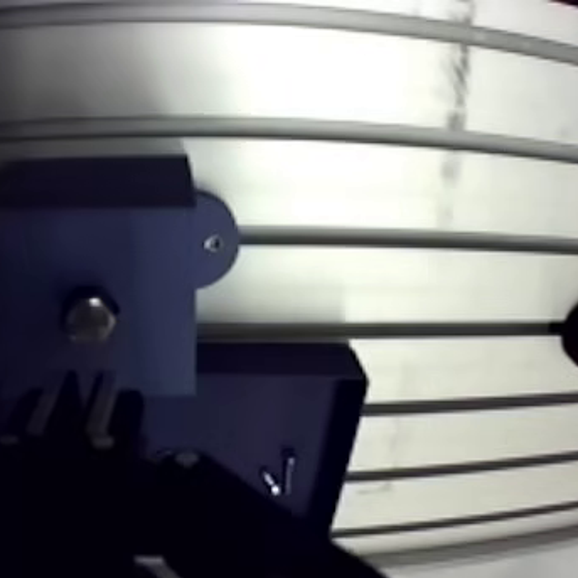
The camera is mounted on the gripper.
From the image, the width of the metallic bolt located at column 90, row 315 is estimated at 17 millimetres.
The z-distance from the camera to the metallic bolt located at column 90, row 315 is 219 millimetres.
